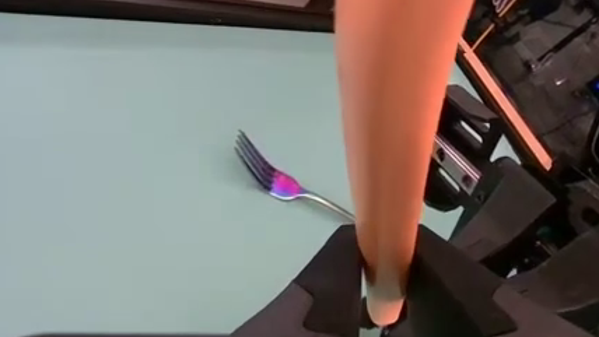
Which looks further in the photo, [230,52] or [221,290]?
[230,52]

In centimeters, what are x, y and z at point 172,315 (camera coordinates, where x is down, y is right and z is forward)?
(8.0, -6.9, 25.5)

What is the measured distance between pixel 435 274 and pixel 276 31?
1.347 ft

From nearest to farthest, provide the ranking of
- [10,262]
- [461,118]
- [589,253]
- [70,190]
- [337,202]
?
[589,253] → [461,118] → [10,262] → [70,190] → [337,202]

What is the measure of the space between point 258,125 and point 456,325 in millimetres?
313

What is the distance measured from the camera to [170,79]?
34.6 cm

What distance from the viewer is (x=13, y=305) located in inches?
8.62

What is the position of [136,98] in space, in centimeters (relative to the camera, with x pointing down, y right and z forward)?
(-4.8, -11.1, 32.1)

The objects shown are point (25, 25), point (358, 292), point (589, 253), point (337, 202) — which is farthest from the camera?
point (337, 202)

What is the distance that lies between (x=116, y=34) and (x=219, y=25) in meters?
0.097

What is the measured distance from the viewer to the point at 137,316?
9.64 inches

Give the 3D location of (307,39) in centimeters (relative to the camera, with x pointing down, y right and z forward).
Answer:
(-13.6, 0.9, 47.7)

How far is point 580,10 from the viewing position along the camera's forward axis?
2.881 meters

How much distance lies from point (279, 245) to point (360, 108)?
26.1 centimetres

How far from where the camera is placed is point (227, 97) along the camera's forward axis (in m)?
0.369

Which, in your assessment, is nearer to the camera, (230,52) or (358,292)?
(358,292)

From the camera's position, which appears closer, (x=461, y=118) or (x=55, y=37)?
(x=461, y=118)

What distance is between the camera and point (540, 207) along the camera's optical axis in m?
0.151

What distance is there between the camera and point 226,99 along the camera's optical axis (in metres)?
0.366

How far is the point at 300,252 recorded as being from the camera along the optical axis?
0.324 metres

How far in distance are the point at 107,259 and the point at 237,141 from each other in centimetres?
13.1

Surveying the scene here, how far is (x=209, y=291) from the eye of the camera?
0.273 m

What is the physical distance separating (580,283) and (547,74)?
344.7 cm
